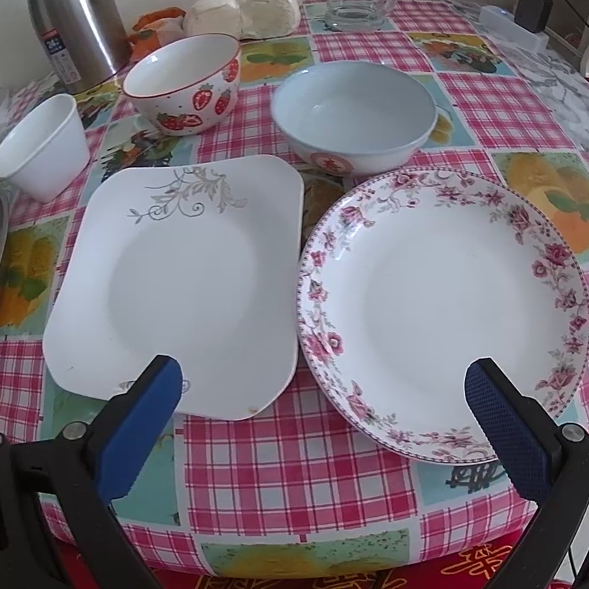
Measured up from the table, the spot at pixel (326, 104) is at 2.9 cm.
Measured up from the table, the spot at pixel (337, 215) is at 2.6 cm.
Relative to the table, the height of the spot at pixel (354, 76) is 4.4 cm.
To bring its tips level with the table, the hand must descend 6.0 cm.
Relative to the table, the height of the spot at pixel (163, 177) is 2.2 cm.
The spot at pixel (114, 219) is 1.7 cm above the table.
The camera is 19.1 cm above the table.
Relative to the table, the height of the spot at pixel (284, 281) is 1.6 cm.
